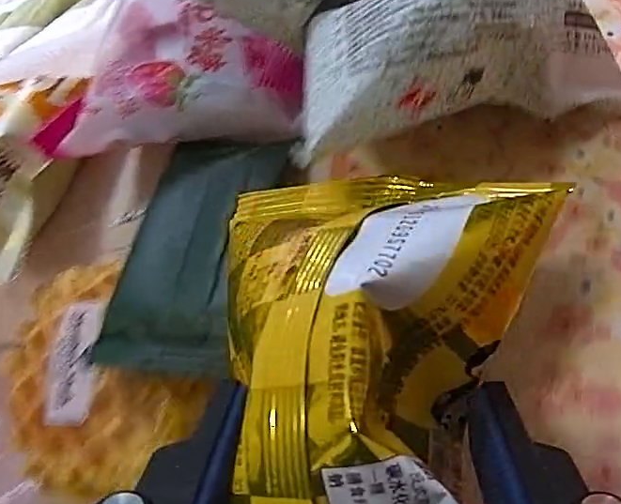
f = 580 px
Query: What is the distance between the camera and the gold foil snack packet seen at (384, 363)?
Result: ~3.8 inches.
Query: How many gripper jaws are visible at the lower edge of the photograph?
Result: Two jaws
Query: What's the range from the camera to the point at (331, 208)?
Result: ~4.5 inches.
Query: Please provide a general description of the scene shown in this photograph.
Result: A shiny gold packet with a white label is positioned between the dark jaws of a gripper. Around it lie a dark green packet, a pink and white packet, a pale packet and an item with a golden waffle-like pattern. They rest on a surface with a mottled pink and peach pattern.
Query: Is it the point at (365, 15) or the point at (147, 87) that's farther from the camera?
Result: The point at (147, 87).
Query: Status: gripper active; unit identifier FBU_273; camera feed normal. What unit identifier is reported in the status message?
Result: The reported unit identifier is FBU_273.
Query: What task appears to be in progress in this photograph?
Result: Picking up a packet
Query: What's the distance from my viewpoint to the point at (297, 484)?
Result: ~3.4 inches.
